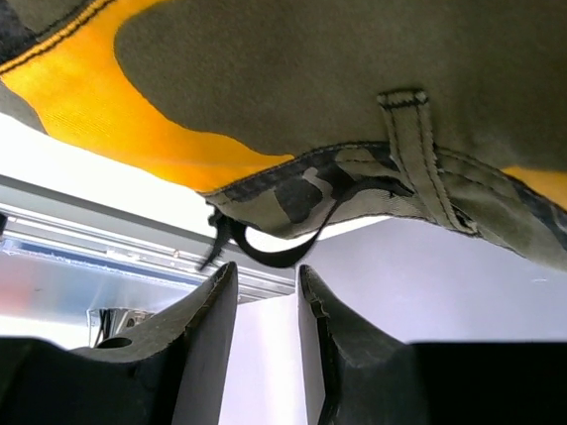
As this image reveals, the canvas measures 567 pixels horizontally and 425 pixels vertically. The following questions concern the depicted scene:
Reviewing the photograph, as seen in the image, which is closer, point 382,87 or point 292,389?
point 382,87

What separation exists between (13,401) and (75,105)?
8.2cm

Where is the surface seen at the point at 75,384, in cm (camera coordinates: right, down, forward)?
(-2.3, 1.9, 4.2)

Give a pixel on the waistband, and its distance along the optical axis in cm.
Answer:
(311, 70), 8.3 cm

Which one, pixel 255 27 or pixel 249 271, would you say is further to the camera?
pixel 249 271

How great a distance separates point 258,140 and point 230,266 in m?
0.054

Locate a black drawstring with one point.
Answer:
[263, 254]

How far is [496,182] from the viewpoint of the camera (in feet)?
0.266

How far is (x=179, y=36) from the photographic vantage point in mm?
78

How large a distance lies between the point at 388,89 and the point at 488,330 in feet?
0.495

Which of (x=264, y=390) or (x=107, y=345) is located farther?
(x=264, y=390)

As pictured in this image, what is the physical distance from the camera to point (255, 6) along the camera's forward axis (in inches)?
2.84

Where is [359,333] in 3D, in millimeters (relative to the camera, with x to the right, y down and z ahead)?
(16, 25, 79)

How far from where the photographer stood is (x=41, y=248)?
25.2 centimetres

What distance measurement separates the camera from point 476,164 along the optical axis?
0.082 metres

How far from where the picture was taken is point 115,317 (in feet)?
1.556

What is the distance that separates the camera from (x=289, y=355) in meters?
0.287

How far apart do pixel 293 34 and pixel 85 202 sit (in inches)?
5.93

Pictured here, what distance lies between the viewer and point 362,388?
0.048m
